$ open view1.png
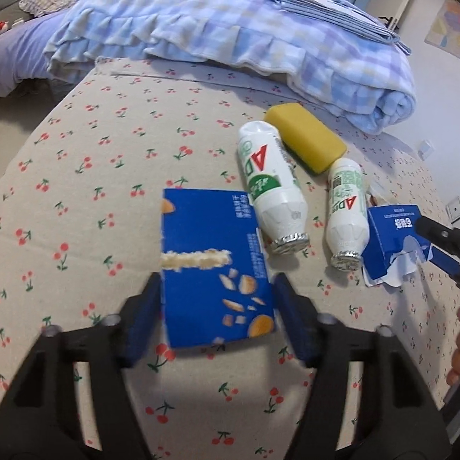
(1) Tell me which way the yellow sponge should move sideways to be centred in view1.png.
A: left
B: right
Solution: A
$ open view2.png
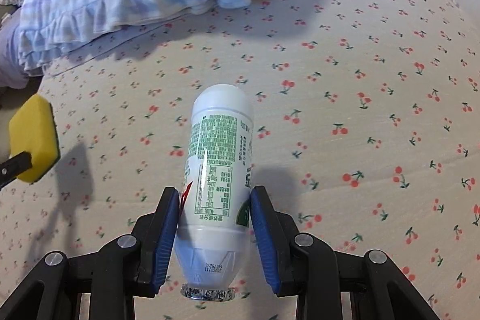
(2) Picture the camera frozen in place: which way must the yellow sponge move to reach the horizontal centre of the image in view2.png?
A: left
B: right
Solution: B
